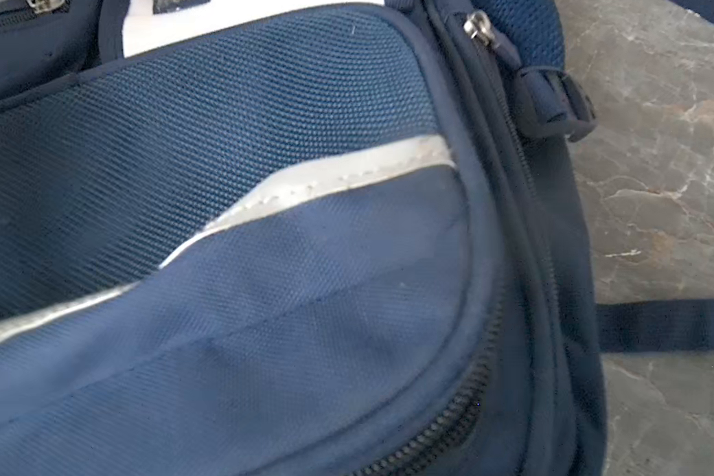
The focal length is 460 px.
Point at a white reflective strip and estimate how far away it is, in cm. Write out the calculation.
Position in the image: (318, 178)
Edges: (209, 222), (445, 141)
Size in pixels = √((445 - 209)² + (222 - 141)²) = 250 px
Real size ≈ 7.2 cm
Depth = focal length · real size / size in pixels = 460 · 7.2 / 250 = 13.2 cm
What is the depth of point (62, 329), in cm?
12.7
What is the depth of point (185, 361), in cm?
11.4
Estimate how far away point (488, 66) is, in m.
0.174
